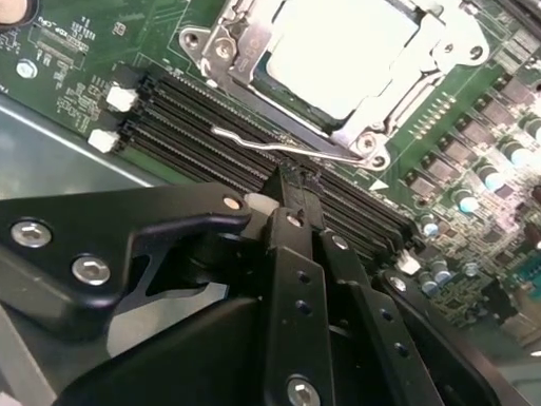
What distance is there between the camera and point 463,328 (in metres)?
0.24

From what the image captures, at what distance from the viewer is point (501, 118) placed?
169mm

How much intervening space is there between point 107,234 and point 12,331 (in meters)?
0.02

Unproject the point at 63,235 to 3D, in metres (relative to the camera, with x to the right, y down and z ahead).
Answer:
(-0.036, 0.006, 0.072)

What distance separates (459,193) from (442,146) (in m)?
0.03

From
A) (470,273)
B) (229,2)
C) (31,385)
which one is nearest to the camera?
(31,385)

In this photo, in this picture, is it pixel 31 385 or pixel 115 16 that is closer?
pixel 31 385

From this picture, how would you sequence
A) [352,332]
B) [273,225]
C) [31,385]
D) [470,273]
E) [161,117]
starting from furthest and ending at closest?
[470,273] → [161,117] → [273,225] → [352,332] → [31,385]

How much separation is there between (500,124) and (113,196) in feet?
0.52

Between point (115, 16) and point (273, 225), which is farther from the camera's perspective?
point (115, 16)

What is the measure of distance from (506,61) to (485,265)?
10.5cm

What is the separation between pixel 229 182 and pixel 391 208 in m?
0.08

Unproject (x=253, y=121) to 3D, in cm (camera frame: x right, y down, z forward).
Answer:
(-0.7, -3.4, 17.9)

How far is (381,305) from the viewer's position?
9.6 cm

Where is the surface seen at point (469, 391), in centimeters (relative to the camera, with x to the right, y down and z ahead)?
(4.4, 4.2, 9.1)

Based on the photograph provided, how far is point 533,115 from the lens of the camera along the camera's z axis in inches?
6.88

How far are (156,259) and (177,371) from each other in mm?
35

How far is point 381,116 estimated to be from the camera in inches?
6.71

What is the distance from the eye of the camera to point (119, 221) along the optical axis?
8.3 centimetres

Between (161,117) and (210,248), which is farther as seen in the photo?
(161,117)

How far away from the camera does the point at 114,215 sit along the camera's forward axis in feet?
0.27

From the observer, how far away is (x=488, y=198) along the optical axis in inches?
7.76

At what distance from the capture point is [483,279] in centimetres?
22.5
